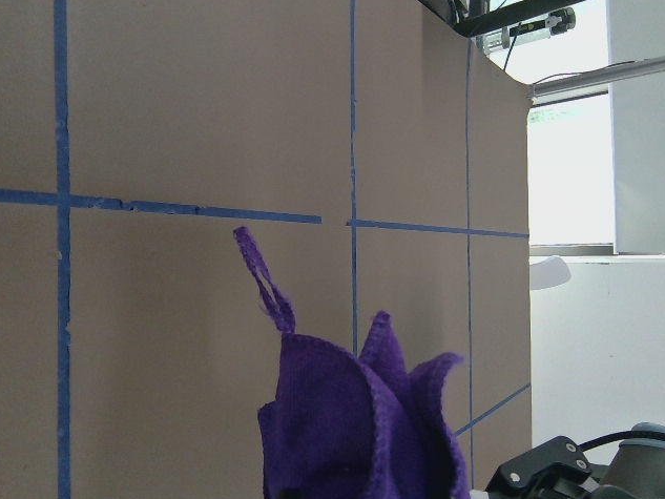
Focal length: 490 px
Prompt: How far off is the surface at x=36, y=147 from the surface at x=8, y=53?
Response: Approximately 7.0 cm.

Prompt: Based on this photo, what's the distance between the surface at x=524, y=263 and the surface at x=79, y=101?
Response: Approximately 116.7 cm.

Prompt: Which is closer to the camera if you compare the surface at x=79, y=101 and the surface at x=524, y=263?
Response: The surface at x=79, y=101.

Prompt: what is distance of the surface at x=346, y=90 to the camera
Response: Approximately 69.2 cm.

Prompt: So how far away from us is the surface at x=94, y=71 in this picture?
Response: Approximately 41.2 cm.

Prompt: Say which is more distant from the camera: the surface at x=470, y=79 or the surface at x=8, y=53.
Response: The surface at x=470, y=79.

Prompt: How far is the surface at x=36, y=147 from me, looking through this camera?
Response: Approximately 37.7 cm.

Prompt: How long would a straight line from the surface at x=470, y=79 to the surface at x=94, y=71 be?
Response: Approximately 81.8 cm.

